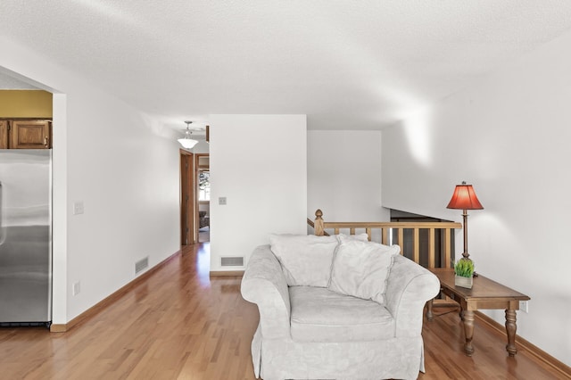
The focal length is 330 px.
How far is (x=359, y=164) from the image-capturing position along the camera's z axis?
6.61 m

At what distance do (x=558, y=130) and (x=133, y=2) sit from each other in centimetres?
304

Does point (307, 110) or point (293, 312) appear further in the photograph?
point (307, 110)

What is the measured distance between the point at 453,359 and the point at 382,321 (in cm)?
80

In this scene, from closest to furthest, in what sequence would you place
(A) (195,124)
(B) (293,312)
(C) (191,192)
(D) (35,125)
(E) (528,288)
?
(B) (293,312), (E) (528,288), (D) (35,125), (A) (195,124), (C) (191,192)

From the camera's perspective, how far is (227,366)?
2395 mm

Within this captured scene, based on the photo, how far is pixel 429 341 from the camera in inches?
110

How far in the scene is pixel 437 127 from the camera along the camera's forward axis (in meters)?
4.19

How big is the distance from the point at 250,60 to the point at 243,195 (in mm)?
2446

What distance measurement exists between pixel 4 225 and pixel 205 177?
858 centimetres

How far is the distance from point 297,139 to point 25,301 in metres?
3.70

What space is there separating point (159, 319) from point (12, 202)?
1.76 meters

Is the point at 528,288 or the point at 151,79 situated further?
the point at 151,79

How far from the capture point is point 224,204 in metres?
4.88

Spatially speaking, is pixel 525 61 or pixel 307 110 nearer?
pixel 525 61

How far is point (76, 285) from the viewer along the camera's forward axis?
322 centimetres

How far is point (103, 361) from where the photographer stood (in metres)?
2.50

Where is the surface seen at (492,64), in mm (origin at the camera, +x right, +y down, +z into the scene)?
(1844, -1119, 2906)

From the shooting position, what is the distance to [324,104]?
4.38 m

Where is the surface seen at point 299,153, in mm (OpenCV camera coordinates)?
(210, -549, 4949)

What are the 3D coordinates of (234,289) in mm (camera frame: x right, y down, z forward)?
(-670, 1299, 4250)

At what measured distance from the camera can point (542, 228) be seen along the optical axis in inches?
99.9

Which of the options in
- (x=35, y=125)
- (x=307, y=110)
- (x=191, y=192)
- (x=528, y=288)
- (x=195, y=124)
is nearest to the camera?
(x=528, y=288)
